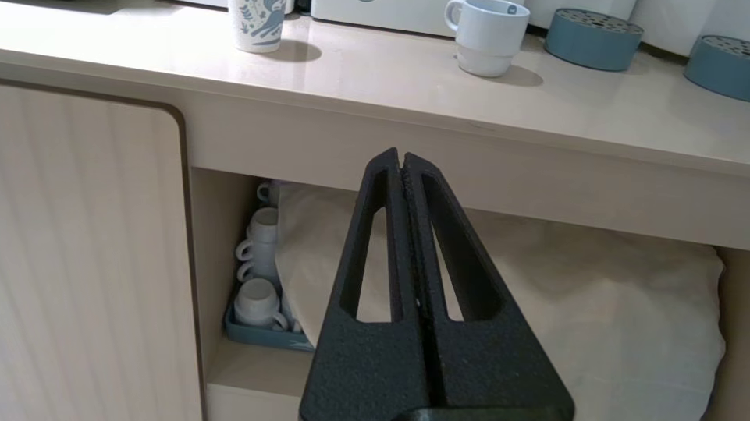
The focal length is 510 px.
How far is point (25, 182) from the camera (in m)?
0.55
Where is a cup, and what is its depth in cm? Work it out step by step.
Position in the image: (490, 26)
Opposite edges: (454, 30), (520, 44)
Size in the image = √((520 − 454)² + (44 − 30)²) = 67 px
Real size ≈ 7.5 cm
Distance from the camera = focal length × real size / size in the image = 510 × 7.5 / 67 = 57.1 cm
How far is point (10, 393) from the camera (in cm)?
79.2
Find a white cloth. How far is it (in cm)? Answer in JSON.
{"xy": [615, 290], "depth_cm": 74.0}
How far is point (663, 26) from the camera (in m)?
0.74
